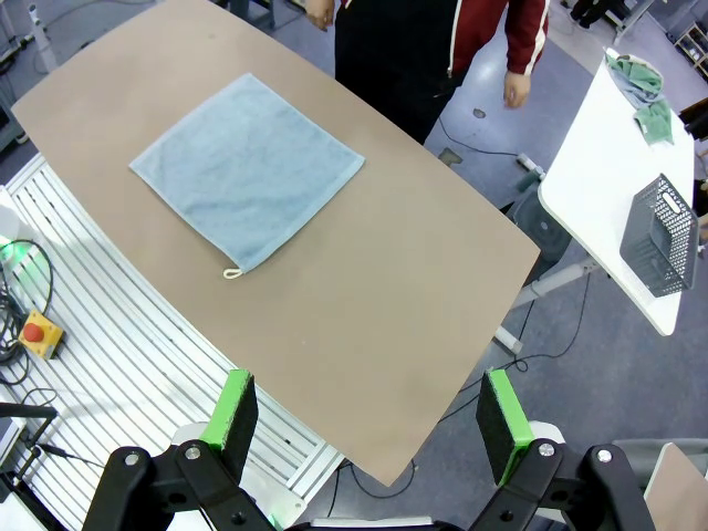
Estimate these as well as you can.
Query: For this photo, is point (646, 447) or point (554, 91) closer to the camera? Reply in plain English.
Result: Point (646, 447) is in front.
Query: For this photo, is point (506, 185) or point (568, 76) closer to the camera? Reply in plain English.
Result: Point (506, 185) is in front.
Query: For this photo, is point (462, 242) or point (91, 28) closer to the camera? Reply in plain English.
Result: Point (462, 242) is in front.
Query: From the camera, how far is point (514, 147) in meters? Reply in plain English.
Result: Around 2.15 m.
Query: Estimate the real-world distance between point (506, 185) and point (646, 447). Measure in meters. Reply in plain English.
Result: About 1.53 m apart.
